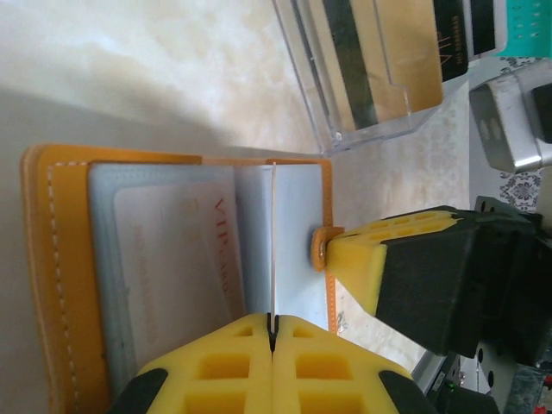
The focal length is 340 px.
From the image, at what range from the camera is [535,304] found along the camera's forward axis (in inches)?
4.96

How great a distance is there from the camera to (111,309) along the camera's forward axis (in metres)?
0.080

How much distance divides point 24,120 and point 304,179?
10.8cm

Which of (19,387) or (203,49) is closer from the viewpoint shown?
(19,387)

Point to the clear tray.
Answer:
(362, 133)

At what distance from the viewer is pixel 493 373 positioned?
0.449 feet

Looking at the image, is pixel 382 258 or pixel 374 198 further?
pixel 374 198

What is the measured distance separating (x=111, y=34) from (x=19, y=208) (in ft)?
0.184

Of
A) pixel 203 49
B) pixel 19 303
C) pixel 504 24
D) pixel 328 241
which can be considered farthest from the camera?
pixel 504 24

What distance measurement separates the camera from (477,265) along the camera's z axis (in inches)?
5.53

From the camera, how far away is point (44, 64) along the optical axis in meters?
0.086

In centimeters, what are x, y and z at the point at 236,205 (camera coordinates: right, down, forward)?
(-1.3, -0.2, 12.8)

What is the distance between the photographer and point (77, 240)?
7.4cm

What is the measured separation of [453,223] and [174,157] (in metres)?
0.121

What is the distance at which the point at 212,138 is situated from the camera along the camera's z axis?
129mm

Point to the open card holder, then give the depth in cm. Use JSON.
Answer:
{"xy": [60, 285], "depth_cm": 7.1}

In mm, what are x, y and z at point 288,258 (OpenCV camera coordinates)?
(8, 21, 148)

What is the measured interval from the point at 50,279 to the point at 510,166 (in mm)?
168

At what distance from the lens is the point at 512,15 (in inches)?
13.54
